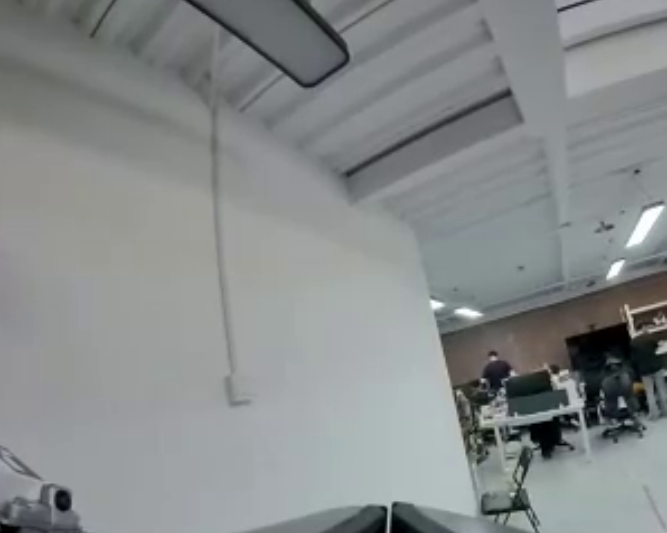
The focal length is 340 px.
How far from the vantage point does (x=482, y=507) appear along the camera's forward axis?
2041 millimetres

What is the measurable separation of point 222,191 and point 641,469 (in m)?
4.416

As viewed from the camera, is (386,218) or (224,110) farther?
(386,218)

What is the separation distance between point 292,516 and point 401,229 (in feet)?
7.438

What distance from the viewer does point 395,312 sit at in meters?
2.151

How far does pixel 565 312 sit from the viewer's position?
161.52 inches

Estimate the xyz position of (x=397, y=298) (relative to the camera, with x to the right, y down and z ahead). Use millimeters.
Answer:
(428, 214, 2260)

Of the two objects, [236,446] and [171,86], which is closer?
[236,446]

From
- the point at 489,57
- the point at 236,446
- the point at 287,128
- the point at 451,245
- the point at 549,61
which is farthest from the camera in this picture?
the point at 451,245

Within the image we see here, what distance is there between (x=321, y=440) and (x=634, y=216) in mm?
4265

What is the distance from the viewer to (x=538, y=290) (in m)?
4.727

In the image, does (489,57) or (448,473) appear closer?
(489,57)

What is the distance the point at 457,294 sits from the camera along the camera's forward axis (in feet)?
15.325

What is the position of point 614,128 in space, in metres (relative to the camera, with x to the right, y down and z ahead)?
(1.908, -1.094, 1.901)

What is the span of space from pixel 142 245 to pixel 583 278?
5142 mm

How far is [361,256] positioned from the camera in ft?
6.750

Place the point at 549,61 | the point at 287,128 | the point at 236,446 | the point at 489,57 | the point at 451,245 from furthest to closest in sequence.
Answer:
the point at 451,245 > the point at 287,128 > the point at 489,57 > the point at 549,61 > the point at 236,446

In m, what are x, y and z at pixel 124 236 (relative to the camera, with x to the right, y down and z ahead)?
(-0.618, -0.107, 0.972)

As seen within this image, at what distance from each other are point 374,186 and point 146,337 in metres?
1.594

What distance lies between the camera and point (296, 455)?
111.5 centimetres

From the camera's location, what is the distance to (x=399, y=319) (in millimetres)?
2170

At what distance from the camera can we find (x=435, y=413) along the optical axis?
6.916 feet

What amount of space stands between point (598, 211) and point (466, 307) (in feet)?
7.419
